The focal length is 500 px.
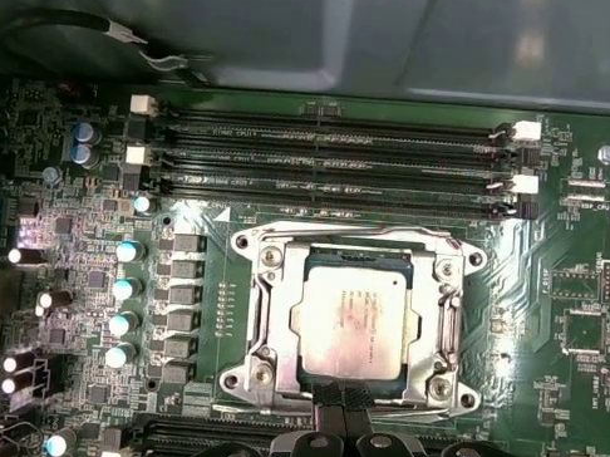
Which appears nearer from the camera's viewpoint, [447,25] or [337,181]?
[447,25]

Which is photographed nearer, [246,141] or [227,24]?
[227,24]

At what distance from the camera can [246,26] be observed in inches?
6.21

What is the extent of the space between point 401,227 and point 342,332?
0.155 ft

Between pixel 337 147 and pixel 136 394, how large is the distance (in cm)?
12.9

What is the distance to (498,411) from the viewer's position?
0.197 m

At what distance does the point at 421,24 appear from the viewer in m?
0.141

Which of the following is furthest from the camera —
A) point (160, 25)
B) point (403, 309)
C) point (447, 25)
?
point (403, 309)

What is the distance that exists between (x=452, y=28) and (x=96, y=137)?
144 mm

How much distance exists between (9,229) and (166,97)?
8.5 cm

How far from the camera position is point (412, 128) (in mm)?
200

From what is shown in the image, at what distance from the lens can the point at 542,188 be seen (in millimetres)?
200

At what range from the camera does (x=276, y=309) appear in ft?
0.640

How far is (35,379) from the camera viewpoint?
193 millimetres

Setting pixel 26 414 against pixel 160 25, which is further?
pixel 26 414

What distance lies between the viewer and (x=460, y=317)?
194 millimetres

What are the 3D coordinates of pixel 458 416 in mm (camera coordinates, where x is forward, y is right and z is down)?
(198, 61, 75)

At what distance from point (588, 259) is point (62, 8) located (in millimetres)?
211

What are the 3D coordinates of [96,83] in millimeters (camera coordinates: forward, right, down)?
(208, -88, -61)

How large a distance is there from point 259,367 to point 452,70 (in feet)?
0.431

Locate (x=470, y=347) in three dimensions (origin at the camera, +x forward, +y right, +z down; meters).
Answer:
(0.198, 0.066, 0.047)

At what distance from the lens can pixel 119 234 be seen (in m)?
0.205

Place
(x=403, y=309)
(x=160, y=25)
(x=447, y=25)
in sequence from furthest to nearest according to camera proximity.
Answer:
(x=403, y=309)
(x=160, y=25)
(x=447, y=25)
